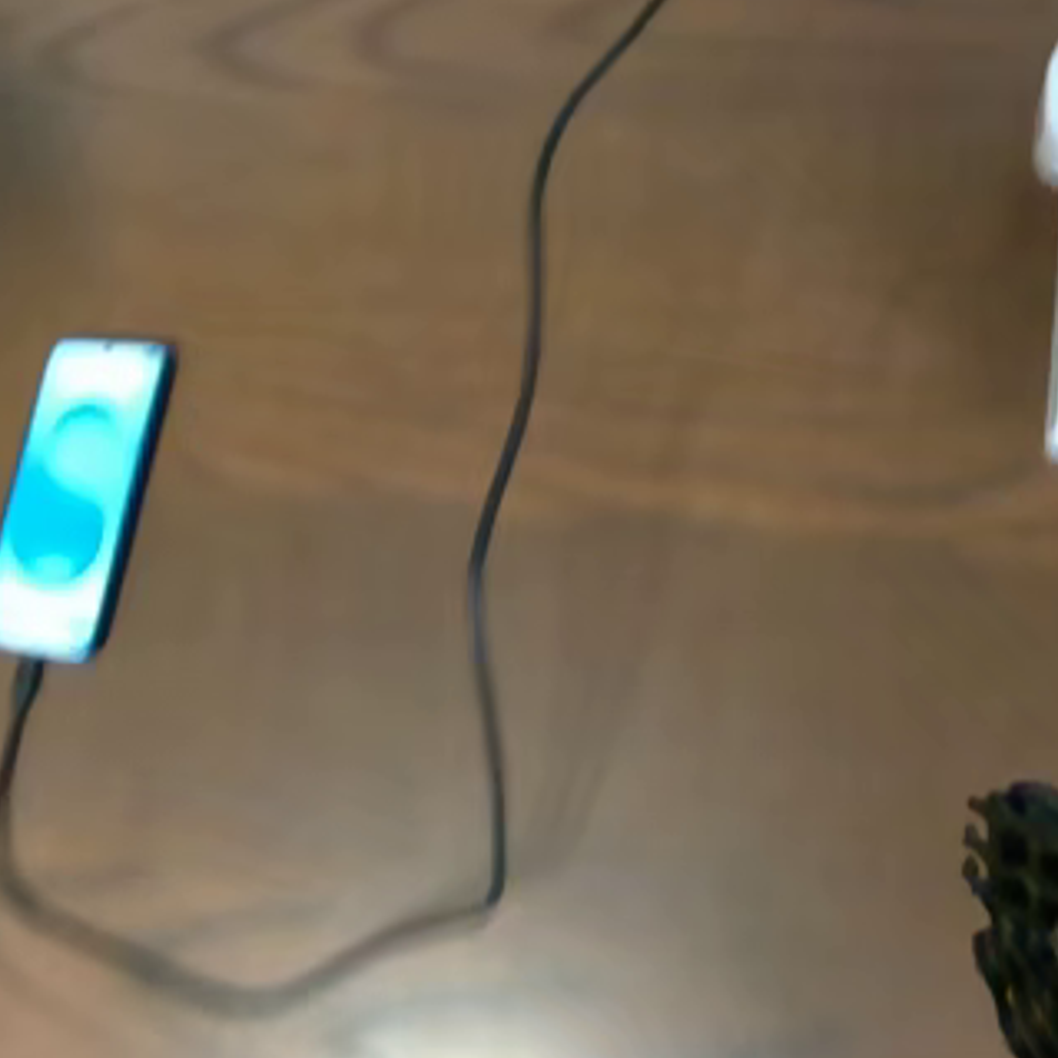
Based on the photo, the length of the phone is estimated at 6 inches.
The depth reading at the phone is 21 inches.
